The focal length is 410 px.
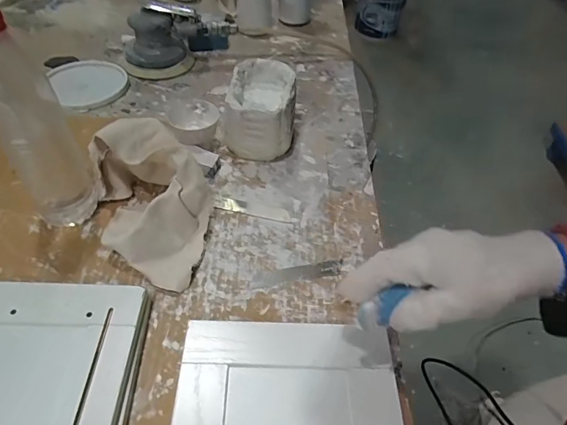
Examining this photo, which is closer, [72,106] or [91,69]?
[72,106]

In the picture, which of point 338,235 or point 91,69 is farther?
point 91,69

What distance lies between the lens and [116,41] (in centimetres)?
73.7

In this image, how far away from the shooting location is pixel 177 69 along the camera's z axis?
0.670 m

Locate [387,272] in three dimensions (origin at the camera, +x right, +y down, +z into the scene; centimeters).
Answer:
(7.9, 4.5, 31.2)

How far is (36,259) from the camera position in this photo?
41.6cm

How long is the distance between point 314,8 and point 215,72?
0.324 meters

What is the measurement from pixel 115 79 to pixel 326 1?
1.702 feet

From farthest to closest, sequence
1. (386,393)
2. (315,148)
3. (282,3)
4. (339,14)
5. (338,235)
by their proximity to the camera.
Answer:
(339,14) > (282,3) > (315,148) > (338,235) > (386,393)

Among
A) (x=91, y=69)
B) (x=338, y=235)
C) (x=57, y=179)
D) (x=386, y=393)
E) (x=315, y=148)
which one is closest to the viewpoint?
(x=386, y=393)

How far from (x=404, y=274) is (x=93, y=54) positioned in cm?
66.6

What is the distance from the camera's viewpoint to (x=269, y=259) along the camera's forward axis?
1.412 feet

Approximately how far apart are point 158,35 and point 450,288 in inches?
22.95

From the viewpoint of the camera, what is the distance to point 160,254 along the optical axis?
15.95 inches

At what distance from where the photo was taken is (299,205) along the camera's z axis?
1.583ft

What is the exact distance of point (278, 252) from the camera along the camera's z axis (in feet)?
1.433

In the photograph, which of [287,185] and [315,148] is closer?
[287,185]

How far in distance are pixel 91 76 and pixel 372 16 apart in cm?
232.1

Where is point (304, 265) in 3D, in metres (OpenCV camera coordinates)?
(0.022, 0.055, 0.427)

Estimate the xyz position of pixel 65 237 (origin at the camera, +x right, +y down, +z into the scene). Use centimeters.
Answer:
(-23.1, 2.6, 43.6)

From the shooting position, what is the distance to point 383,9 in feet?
8.245

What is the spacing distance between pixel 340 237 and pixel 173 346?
20.6 centimetres

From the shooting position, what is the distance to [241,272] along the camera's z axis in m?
0.418
